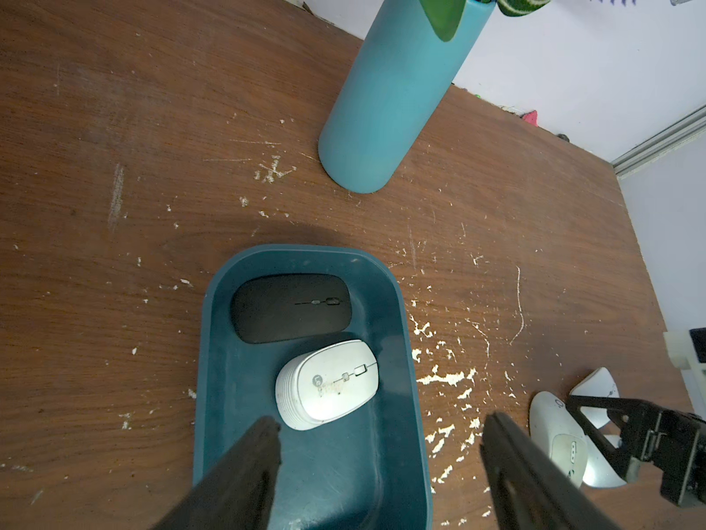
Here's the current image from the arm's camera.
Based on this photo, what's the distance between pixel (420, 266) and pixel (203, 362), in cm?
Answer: 26.0 cm
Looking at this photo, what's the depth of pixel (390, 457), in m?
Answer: 0.273 m
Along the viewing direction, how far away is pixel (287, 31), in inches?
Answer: 16.3 in
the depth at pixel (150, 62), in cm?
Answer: 32.8 cm
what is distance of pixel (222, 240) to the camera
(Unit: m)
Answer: 0.299 m
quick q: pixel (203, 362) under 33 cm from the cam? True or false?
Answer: true
